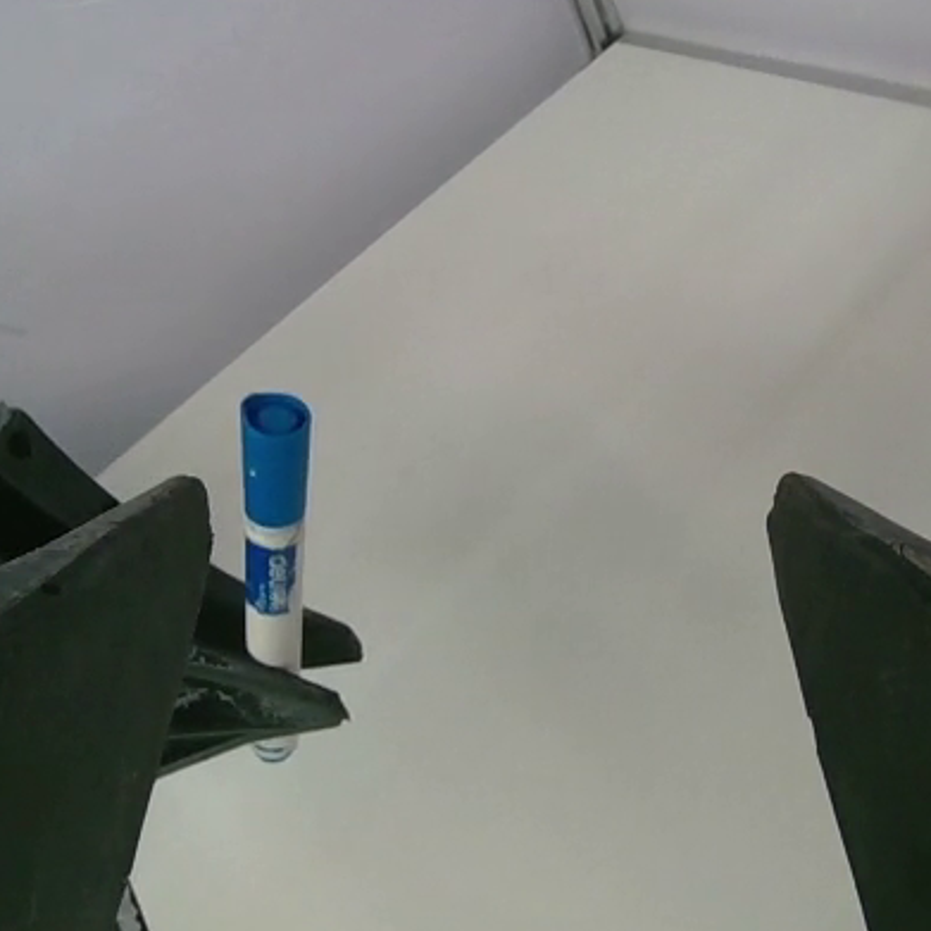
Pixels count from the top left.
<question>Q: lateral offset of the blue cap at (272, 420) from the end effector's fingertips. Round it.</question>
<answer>Probably 0.05m to the left.</answer>
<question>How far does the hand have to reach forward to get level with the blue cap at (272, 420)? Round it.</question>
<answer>Around 0.04m forward.</answer>
